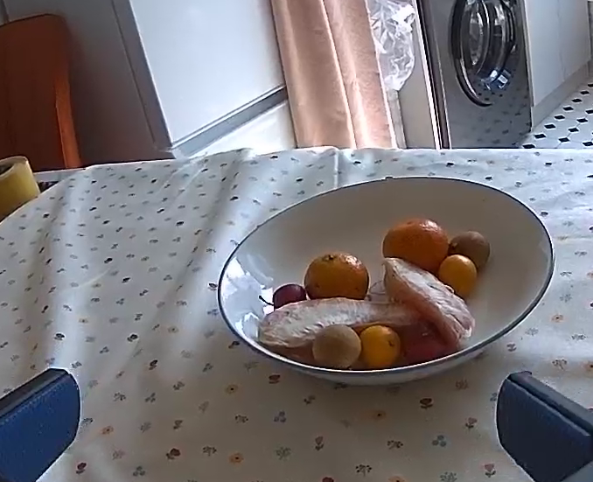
**Question:** Depth-wise, pixel column 40, row 130 or pixel column 317, row 227: which comes first?
**Answer:** Pixel column 317, row 227.

**Question:** What's the distance from my viewpoint to pixel column 115, row 92?
**Answer:** 48.5 inches.

**Question:** Distance, pixel column 238, row 184 to pixel column 87, row 59?
**Answer:** 31.9 inches.

**Question:** Report the depth value at pixel column 238, row 184.
**Answer:** 23.7 inches.

**Question:** Determine whether pixel column 214, row 176 or pixel column 87, row 59 is closer to the camera.
**Answer:** Pixel column 214, row 176.

